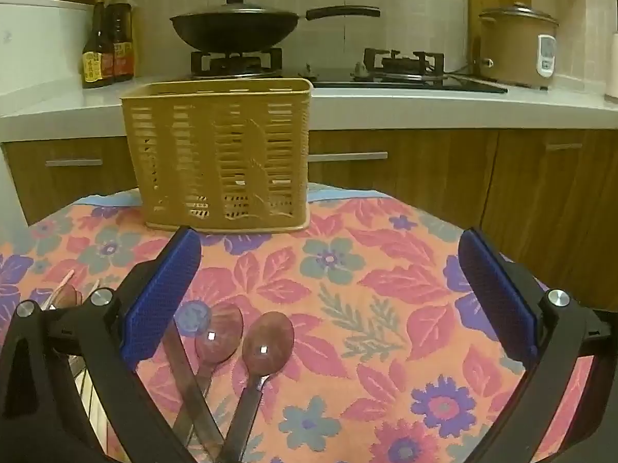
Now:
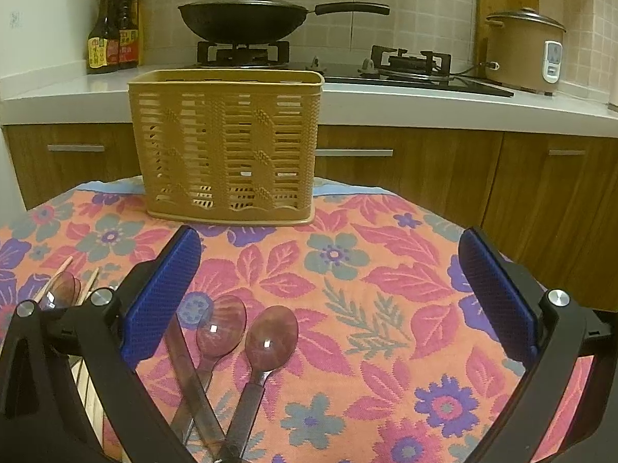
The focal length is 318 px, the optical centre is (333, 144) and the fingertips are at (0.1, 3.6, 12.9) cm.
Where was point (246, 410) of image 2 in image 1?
[244, 414]
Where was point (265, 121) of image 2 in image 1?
[256, 130]
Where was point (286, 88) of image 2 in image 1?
[275, 96]
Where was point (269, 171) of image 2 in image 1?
[263, 179]
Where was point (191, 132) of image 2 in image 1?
[184, 143]
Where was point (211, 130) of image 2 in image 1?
[203, 141]
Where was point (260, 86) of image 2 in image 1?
[250, 96]
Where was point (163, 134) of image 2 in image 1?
[157, 147]
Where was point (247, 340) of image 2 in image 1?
[245, 346]
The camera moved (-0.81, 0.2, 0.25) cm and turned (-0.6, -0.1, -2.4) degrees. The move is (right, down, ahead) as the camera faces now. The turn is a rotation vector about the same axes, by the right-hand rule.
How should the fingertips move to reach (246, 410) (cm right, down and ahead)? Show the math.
Same point in image 1: (244, 414)
Lens distortion: too large to triangulate
Depth ≈ 12.7 cm
Right of the camera ≈ -4.9 cm
Down from the camera ≈ 15.0 cm
From the fingertips = (right, down, depth) - fingertips = (-4.9, 15.0, 12.7) - (0.1, 3.6, 12.9) = (-5.0, 11.4, -0.2) cm
If I closed now, would that point be between the fingertips? no
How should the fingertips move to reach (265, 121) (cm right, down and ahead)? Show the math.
Same point in image 1: (256, 130)
Lens distortion: small
Without the rotation = (256, 130) rotated by (0.6, 0.1, 2.4) degrees = (257, 123)
Shift in x = 257 - 265 = -8 px, too small to triangulate
Depth ≈ 27.4 cm
Right of the camera = (x - centre x) * depth / focal length = (265 - 333) * 27.4 / 318 = -5.9 cm
Down from the camera = (y - centre y) * depth / focal length = (121 - 144) * 27.4 / 318 = -2.0 cm
From the fingertips = (right, down, depth) - fingertips = (-5.9, -2.0, 27.4) - (0.1, 3.6, 12.9) = (-6.0, -5.6, 14.5) cm
If I closed now, would that point be between the fingertips? no
